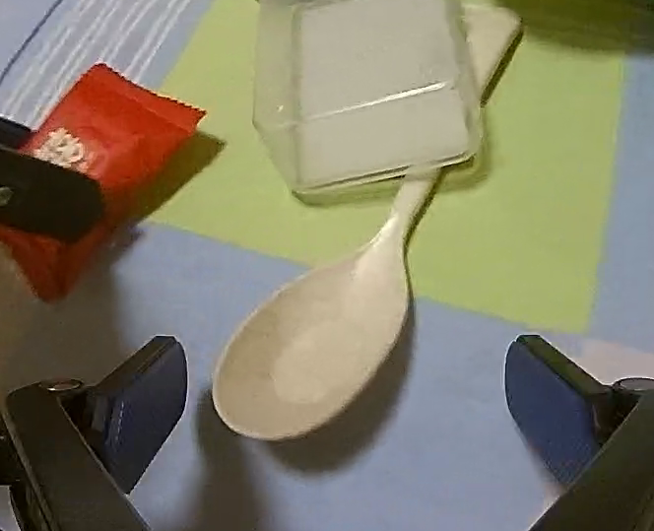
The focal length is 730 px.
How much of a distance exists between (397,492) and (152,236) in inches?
3.99

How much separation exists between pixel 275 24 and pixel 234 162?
0.058 m

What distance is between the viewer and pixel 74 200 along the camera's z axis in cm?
17.2

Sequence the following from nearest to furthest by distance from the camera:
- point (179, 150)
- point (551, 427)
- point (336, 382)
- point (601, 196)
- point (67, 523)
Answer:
point (67, 523), point (551, 427), point (336, 382), point (601, 196), point (179, 150)

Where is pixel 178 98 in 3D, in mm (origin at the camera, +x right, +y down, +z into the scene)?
(-49, -55, 237)

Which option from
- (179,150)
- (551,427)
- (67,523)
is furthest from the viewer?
(179,150)

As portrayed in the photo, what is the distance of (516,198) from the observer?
195 millimetres

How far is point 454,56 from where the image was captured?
0.219 metres

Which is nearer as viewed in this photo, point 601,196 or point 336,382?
point 336,382

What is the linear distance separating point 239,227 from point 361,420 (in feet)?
0.219

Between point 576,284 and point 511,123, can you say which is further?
point 511,123

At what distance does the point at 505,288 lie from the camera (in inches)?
7.22

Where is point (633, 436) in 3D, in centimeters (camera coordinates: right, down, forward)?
(3.7, 2.2, 8.2)

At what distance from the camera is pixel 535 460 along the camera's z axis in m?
0.162

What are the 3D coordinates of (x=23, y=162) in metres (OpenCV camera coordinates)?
(-0.067, -0.021, 0.152)

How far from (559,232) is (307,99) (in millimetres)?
88

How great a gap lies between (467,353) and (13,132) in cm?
14.5

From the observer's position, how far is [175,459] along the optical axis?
0.178 meters

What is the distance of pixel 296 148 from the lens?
0.215 metres

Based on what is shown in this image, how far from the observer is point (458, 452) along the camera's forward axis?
0.166 metres

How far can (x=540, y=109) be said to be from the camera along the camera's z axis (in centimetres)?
20.7

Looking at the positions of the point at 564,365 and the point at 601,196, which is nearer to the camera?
the point at 564,365

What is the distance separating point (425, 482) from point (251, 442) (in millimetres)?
43
